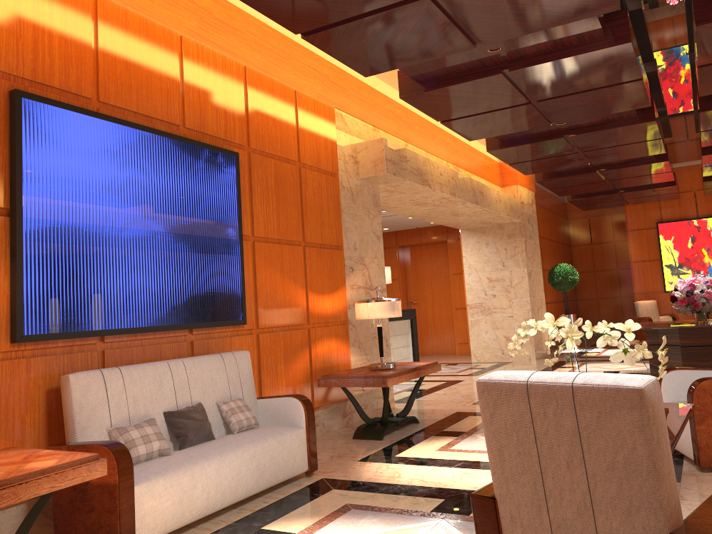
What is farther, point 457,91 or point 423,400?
point 423,400

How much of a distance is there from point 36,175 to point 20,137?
0.23 metres

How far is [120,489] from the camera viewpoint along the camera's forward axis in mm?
3202

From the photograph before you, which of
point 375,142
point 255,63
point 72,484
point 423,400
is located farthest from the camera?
point 423,400

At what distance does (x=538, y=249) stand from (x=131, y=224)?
10875 mm

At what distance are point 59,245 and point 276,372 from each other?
94.2 inches

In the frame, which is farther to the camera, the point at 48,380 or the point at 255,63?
the point at 255,63

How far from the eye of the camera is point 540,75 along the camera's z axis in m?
5.93

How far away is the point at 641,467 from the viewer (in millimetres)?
1670

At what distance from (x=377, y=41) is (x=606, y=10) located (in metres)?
1.72

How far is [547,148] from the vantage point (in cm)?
886

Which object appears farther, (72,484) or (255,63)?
(255,63)

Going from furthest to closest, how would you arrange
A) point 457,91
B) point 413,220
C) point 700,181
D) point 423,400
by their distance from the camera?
point 700,181 > point 413,220 > point 423,400 > point 457,91

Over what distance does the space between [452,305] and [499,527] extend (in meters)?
12.8

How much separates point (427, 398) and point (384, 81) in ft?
13.8

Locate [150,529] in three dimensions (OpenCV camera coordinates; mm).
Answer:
(-1070, 1363, 3349)

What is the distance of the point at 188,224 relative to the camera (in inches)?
187

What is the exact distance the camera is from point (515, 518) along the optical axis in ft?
6.53

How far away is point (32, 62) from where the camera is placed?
12.3 ft

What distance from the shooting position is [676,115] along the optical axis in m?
10.8

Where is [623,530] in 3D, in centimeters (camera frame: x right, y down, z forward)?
(72, 71, 173)

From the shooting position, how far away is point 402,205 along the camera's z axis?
962 centimetres

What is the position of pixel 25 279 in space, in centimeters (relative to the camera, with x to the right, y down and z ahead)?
(-187, 7, 357)
